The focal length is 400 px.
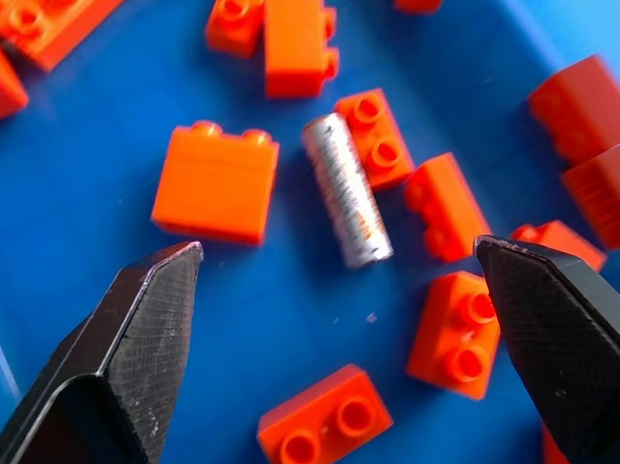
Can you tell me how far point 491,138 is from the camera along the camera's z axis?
0.151 metres

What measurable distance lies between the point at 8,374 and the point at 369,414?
0.105m

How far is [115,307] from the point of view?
6.5cm

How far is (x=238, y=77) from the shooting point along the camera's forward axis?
0.148m

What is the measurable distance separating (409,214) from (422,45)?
0.227 feet

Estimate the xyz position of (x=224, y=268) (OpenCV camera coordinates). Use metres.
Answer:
(-0.028, 0.012, 0.130)

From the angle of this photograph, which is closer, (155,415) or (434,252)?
(155,415)

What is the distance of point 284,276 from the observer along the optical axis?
13.2cm

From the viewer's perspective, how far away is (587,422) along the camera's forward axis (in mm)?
64

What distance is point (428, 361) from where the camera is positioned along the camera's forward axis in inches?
4.68

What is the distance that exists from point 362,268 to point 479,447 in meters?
0.067

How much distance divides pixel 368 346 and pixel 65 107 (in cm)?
13.3

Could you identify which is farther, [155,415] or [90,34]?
[90,34]

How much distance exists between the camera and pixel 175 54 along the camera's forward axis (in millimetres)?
148

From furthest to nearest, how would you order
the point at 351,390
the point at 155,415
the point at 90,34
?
the point at 90,34
the point at 351,390
the point at 155,415

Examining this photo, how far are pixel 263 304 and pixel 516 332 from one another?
2.91 inches

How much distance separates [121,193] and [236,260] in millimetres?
45

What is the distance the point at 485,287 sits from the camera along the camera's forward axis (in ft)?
0.393

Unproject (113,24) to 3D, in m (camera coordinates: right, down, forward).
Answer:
(-0.073, -0.077, 0.147)

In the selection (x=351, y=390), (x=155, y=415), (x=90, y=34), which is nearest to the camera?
(x=155, y=415)

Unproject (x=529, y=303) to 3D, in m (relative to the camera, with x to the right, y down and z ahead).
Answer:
(0.043, 0.014, 0.079)

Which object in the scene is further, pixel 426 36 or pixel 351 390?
pixel 426 36

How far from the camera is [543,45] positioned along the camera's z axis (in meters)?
0.158
